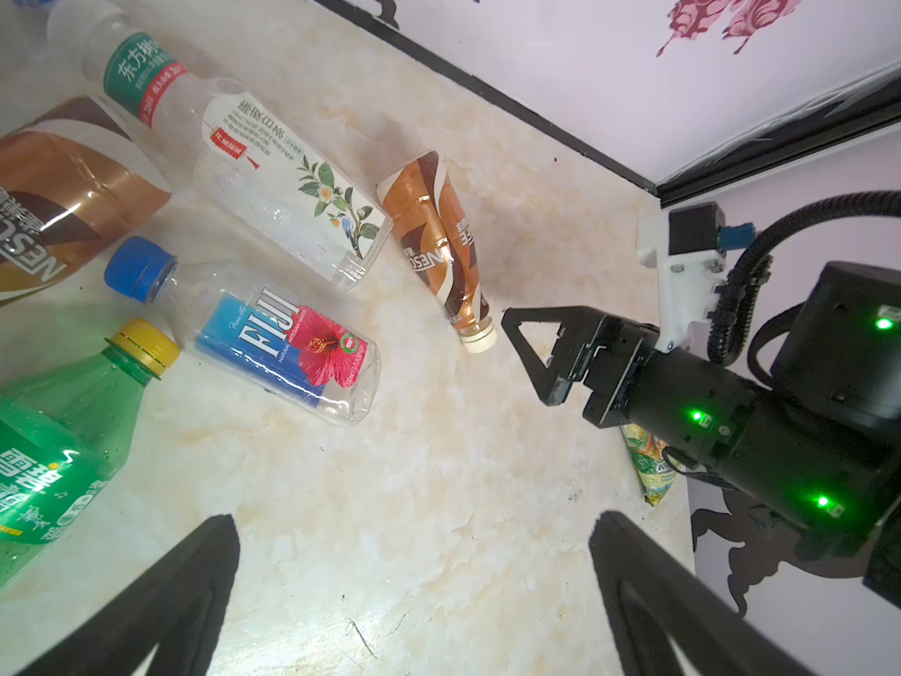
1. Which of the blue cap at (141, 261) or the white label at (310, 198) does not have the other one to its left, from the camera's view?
The blue cap.
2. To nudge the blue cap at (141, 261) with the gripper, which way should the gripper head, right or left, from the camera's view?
Left.
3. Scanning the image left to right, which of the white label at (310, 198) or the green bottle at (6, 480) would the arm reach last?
The white label.
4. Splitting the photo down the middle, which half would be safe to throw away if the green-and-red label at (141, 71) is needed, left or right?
Right.
